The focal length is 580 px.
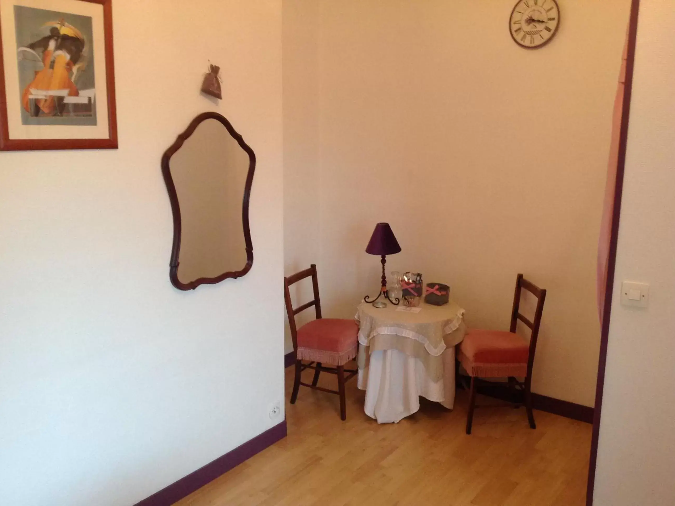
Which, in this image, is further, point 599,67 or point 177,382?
point 599,67

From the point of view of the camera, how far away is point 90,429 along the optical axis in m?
2.20

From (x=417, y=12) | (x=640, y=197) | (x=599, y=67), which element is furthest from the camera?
(x=417, y=12)

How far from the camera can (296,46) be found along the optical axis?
153 inches

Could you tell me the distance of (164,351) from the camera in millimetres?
2445

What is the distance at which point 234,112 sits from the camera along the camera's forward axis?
104 inches

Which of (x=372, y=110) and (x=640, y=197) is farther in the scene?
(x=372, y=110)

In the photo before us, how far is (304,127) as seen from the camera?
405cm

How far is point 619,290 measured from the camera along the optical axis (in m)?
2.12

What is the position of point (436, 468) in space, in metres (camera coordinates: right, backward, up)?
(0.49, -2.88, -1.07)

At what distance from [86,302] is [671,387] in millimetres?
2139

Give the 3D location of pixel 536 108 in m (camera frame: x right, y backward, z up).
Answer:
(1.13, -3.29, 0.82)

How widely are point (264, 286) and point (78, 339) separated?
39.5 inches

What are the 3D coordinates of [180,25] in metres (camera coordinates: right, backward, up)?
(-0.64, -2.35, 0.92)

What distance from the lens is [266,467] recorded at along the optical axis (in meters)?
2.88

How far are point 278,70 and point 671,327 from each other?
6.68 ft

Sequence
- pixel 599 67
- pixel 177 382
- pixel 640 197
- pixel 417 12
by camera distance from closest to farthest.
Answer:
1. pixel 640 197
2. pixel 177 382
3. pixel 599 67
4. pixel 417 12

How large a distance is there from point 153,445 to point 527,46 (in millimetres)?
2828

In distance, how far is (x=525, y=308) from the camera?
3483mm

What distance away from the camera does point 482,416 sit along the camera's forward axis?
3.41 m

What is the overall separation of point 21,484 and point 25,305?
0.64 m

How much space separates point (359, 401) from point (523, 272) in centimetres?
128

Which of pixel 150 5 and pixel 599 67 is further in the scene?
pixel 599 67
